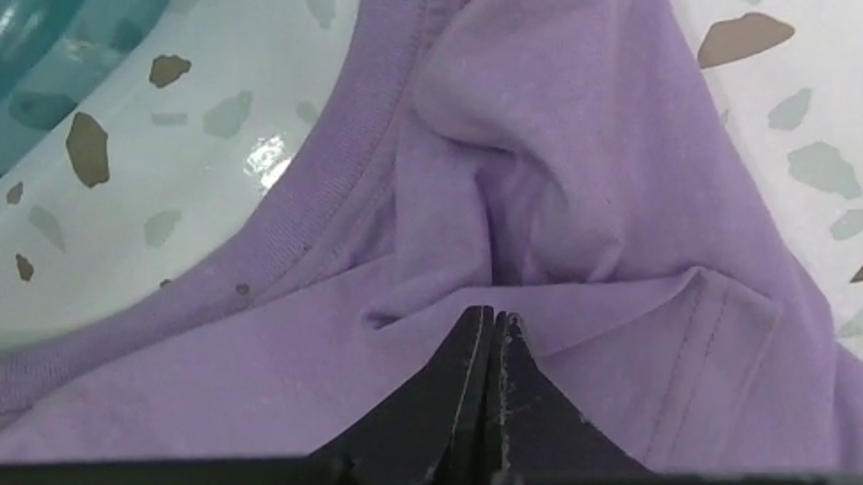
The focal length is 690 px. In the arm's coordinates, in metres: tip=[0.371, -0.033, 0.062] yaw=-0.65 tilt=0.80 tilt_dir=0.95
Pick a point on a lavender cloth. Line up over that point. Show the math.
Lavender cloth: pixel (517, 148)
Spot straight below the gripper: (501, 307)
Error right in the picture ≈ 0.005 m
Error up in the picture ≈ 0.040 m
Picture right, in the arm's axes = (cos(yaw), sin(yaw)) = (cos(-0.65), sin(-0.65)) = (0.796, -0.605)
Picture up, in the arm's axes = (-sin(yaw), cos(yaw)) = (0.605, 0.796)
Move = error right · picture right + error up · picture up = 0.005 · (0.796, -0.605) + 0.040 · (0.605, 0.796) = (0.028, 0.029) m
Goal = tip + move = (0.371, -0.033) + (0.028, 0.029) = (0.399, -0.004) m
Length of the move = √(0.028² + 0.029²) = 0.040 m
Lined up already (within 0.02 m)? 0.040 ≥ 0.02, so no
